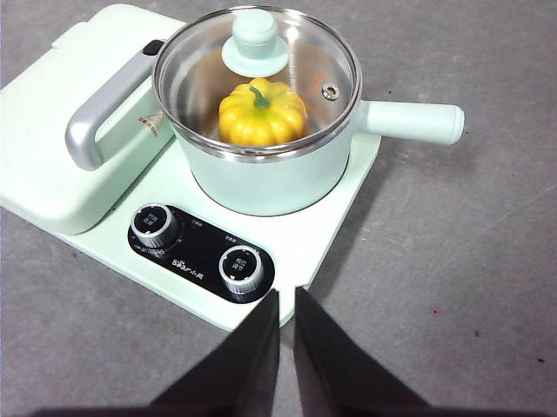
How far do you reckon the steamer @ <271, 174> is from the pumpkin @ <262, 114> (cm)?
7.3 centimetres
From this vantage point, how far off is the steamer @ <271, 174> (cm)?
28.9 centimetres
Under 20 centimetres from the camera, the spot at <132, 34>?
No
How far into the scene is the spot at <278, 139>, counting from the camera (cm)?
33.2 centimetres
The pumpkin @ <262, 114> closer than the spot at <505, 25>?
Yes
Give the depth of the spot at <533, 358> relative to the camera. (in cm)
33.0 centimetres
